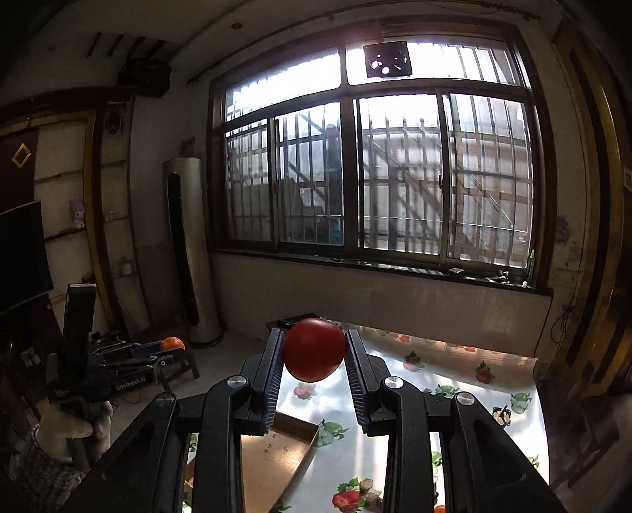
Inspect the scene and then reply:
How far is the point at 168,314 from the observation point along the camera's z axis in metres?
1.88

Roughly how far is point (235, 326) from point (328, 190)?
155.1cm

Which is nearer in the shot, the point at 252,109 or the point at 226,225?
the point at 252,109

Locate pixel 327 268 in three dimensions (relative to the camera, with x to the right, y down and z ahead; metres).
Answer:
(0.098, -0.026, 1.584)

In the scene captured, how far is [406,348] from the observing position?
2.551 feet

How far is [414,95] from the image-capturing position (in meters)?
1.10

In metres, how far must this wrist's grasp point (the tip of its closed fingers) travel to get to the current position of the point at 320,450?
0.49

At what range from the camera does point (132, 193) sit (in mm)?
1496

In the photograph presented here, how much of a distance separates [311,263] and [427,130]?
1158 mm

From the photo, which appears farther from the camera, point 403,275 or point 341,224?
point 341,224

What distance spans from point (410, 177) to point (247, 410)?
152.2 cm

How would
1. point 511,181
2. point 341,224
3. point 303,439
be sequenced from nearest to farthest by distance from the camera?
point 303,439 → point 511,181 → point 341,224

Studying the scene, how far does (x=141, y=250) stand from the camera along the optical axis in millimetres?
1648

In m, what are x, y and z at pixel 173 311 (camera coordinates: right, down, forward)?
(-1.241, 0.354, 1.908)

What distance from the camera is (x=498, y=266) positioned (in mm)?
1131

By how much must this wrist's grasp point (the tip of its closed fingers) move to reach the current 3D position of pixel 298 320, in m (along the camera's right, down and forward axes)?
(-0.093, 0.280, 1.461)

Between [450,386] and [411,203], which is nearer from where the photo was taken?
[450,386]

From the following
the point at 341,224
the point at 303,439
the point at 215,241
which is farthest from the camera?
the point at 215,241

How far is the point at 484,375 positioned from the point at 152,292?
227.1 cm

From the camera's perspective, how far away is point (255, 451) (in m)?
0.44

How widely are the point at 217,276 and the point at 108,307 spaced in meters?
1.09

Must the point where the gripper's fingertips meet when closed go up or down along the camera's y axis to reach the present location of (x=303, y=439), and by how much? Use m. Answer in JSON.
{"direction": "down", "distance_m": 0.363}

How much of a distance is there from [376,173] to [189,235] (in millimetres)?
1496

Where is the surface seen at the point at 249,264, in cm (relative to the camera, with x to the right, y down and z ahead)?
(-51.4, -6.5, 193.0)

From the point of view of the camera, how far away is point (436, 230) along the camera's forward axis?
132.6 cm

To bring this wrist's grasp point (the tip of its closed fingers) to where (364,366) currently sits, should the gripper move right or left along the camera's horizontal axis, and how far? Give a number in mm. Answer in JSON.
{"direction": "right", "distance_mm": 19}

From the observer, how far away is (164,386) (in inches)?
54.01
